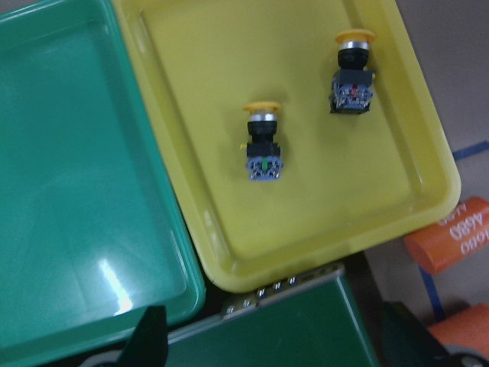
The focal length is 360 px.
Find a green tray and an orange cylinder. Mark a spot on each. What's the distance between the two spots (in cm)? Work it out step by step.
Green tray: at (95, 248), depth: about 36.4 cm
Orange cylinder: at (437, 246), depth: about 33.5 cm
Gap in the image plane: about 33.4 cm
Depth gap = 36.4 - 33.5 = 2.9 cm
Straight-line distance = sqrt(gap in the image plane^2 + depth gap^2) = sqrt(33.4^2 + 2.9^2) = 33.5 cm
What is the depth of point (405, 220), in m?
0.345
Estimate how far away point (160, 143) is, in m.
0.336
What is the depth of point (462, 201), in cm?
37.3
